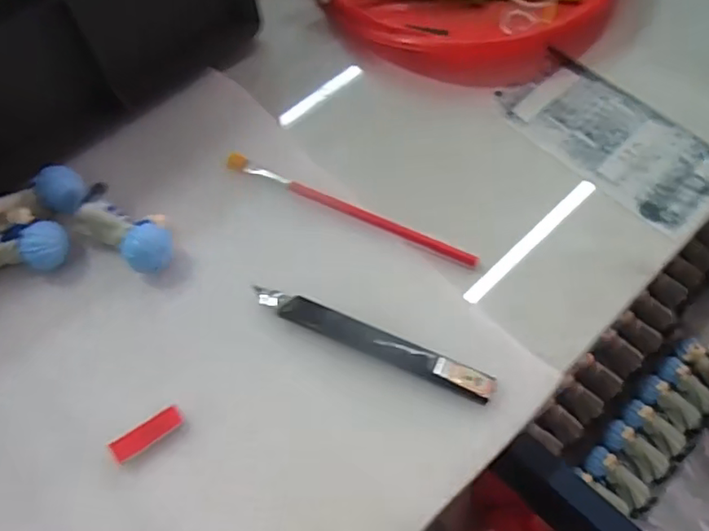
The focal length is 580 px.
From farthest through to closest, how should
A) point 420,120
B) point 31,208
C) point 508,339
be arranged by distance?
1. point 420,120
2. point 31,208
3. point 508,339

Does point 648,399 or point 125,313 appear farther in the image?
point 648,399

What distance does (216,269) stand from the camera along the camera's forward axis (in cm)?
33.8

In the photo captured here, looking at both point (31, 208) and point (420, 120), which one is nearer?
point (31, 208)

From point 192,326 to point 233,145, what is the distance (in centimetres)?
12.6

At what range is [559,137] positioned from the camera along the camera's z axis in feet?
1.279

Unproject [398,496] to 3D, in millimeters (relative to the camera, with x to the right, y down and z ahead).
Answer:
(21, 111, 280)

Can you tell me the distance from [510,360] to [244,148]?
21.0 centimetres

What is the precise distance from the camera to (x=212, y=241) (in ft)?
1.136

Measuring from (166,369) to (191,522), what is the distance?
0.253 feet

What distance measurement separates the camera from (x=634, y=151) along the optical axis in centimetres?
38.2

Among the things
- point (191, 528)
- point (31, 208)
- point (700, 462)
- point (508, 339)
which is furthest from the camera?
point (700, 462)

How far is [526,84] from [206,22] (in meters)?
0.226

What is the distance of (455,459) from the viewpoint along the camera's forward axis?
0.285 m

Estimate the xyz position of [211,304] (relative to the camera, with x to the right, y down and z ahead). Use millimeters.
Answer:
(-80, 22, 328)

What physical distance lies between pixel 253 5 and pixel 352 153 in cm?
13.6

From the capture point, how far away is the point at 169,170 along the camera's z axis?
0.372 m

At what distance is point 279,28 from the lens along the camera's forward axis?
44.0cm

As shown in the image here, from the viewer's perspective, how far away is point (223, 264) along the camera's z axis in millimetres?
339

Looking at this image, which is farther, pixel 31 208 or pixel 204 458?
pixel 31 208

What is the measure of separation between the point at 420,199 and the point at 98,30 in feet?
0.711

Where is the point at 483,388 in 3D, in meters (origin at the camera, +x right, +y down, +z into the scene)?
(0.066, 0.063, 0.296)

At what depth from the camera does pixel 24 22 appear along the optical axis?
0.316 meters
